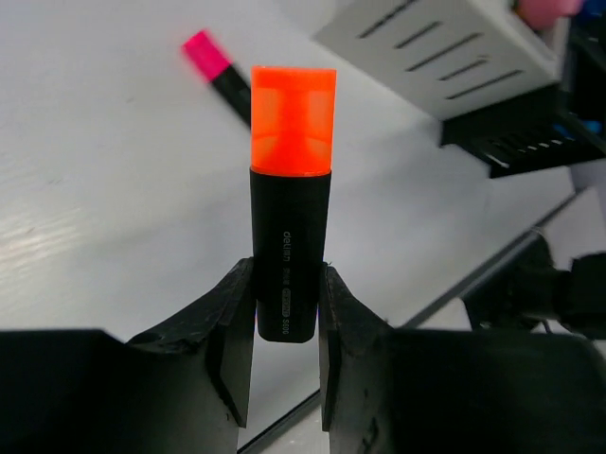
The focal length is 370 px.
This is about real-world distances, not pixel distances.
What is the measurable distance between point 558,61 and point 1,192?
446 millimetres

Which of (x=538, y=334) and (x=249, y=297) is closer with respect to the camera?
(x=538, y=334)

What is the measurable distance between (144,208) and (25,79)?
10.7 centimetres

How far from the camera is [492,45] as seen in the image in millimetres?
309

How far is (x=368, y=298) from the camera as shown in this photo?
371 mm

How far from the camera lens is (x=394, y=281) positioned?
0.390m

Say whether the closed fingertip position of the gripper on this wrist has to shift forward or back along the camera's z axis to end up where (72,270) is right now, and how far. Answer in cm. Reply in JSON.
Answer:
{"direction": "forward", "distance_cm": 9.3}

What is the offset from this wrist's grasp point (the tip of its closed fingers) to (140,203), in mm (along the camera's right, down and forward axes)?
(-111, -36, 117)

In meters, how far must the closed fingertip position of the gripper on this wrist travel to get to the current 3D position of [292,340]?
0.029

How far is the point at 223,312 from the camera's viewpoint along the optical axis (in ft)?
0.303

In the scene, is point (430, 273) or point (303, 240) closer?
point (303, 240)

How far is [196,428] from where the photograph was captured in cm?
7.0

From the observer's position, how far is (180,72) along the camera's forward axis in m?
0.286

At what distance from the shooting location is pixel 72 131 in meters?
0.247

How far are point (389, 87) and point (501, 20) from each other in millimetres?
126

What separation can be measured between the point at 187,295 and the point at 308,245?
17.7 cm

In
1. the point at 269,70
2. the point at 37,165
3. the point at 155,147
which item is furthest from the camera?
the point at 155,147

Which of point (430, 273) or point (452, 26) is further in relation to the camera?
point (430, 273)

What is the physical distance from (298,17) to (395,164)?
0.173 meters

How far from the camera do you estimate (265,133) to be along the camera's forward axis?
4.56 inches

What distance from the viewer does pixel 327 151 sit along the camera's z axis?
0.403ft

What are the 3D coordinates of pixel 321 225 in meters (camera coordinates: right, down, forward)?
(0.007, -0.002, 0.133)

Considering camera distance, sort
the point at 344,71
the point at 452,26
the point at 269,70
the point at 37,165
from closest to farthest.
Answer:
the point at 269,70, the point at 37,165, the point at 452,26, the point at 344,71

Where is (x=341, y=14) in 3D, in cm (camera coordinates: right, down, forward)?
(3.2, -18.3, 31.2)

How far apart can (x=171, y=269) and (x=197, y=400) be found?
0.223 m

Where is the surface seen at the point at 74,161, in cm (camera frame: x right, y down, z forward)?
(-15.3, -4.6, 24.6)

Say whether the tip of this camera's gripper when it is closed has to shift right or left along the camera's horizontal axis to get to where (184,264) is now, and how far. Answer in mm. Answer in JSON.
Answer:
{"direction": "left", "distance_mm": 83}
